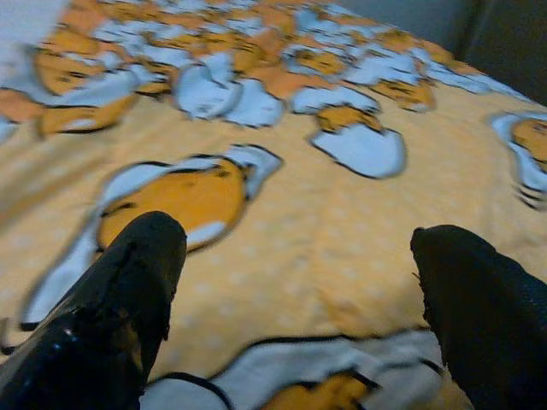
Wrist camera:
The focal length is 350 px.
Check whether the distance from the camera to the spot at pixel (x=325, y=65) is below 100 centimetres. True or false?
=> true
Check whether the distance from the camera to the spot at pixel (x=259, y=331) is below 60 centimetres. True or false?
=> true
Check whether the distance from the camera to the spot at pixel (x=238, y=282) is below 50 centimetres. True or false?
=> true
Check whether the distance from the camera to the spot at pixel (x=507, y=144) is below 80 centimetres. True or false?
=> true
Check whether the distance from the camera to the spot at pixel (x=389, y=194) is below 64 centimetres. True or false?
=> true
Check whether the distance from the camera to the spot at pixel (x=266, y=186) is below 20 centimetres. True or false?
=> false
